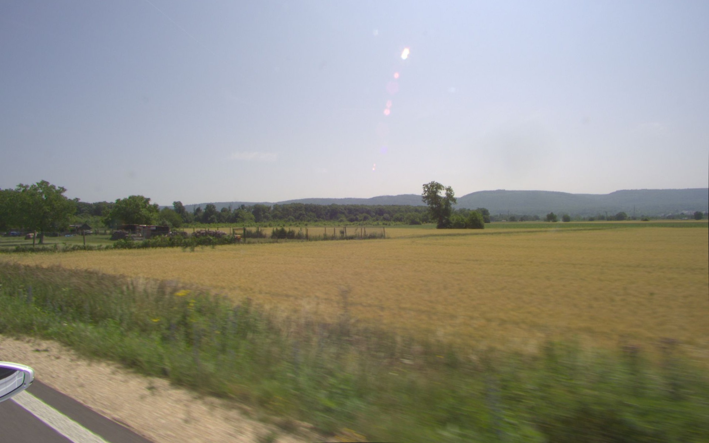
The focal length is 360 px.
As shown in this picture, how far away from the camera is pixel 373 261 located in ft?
63.1

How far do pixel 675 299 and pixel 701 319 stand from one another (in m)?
2.15

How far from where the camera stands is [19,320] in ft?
19.0

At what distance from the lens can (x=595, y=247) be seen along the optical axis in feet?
89.3

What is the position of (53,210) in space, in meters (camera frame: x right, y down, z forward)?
(-43.49, -2.51, 52.29)

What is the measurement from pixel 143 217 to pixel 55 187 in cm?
1849

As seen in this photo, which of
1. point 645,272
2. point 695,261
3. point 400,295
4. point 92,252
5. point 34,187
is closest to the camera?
point 400,295

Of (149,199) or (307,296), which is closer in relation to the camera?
(307,296)

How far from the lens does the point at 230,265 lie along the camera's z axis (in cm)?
1780

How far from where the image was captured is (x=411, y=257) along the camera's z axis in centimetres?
2226

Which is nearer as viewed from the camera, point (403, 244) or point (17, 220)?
point (403, 244)

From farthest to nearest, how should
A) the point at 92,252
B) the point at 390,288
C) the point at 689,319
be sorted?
the point at 92,252, the point at 390,288, the point at 689,319

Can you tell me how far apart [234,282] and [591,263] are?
1624cm

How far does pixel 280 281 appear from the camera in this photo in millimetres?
12869

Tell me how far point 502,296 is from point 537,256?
12.5m

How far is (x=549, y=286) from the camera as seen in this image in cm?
1113

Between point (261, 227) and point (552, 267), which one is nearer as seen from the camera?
point (552, 267)

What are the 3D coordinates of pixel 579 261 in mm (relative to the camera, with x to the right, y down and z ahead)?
(11325, 1628, 18321)

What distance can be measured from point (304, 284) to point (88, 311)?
6.82 metres

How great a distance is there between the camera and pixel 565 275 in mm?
13424

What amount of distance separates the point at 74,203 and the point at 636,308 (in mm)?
64814

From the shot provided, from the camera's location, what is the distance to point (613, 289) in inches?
410

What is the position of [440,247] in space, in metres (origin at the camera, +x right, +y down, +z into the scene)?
(6.72, 1.47, 28.39)
